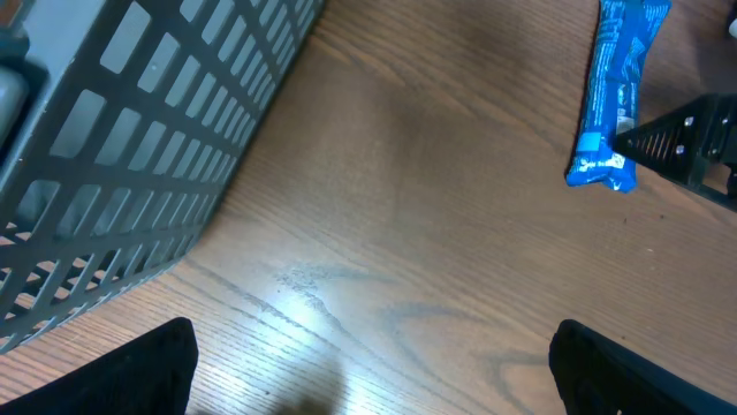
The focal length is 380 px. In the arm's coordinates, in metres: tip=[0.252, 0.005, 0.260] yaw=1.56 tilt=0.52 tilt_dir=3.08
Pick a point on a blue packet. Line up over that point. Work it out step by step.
Blue packet: pixel (630, 19)
Where the gripper would land: (360, 259)
Error right in the picture ≈ 0.256 m
Error up in the picture ≈ 0.233 m
Picture right, in the arm's axes = (cos(yaw), sin(yaw)) = (cos(1.56), sin(1.56)) = (0.011, 1.000)
Picture up, in the arm's axes = (-sin(yaw), cos(yaw)) = (-1.000, 0.011)
Move = error right × picture right + error up × picture up = 0.256 × (0.011, 1.000) + 0.233 × (-1.000, 0.011) = (-0.230, 0.259) m
Goal = tip + move = (0.252, 0.005) + (-0.230, 0.259) = (0.022, 0.264) m
Length of the move = √((-0.230)² + 0.259²) = 0.346 m
Lined up already (within 0.02 m)? 0.346 ≥ 0.02, so no
